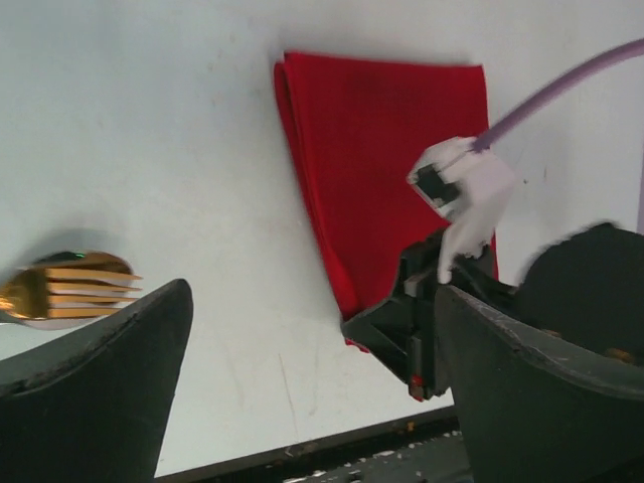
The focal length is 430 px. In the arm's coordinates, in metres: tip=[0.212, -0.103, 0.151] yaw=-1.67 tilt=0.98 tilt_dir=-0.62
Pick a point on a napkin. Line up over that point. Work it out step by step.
Napkin: at (367, 110)
Where the gripper would land: (170, 257)
Error right in the image ≈ 0.163 m
Error up in the image ≈ 0.111 m
Image right, in the arm's axes = (cos(yaw), sin(yaw)) = (cos(-1.67), sin(-1.67)) = (-0.099, -0.995)
Image up, in the arm's axes = (-sin(yaw), cos(yaw)) = (0.995, -0.099)
Move = error right × image right + error up × image up = 0.163 × (-0.099, -0.995) + 0.111 × (0.995, -0.099) = (0.094, -0.173) m
Target = tip + move = (0.212, -0.103) + (0.094, -0.173) = (0.306, -0.276) m
Distance to move = √(0.094² + (-0.173)²) = 0.197 m
Lined up already (within 0.02 m)? 0.197 ≥ 0.02, so no
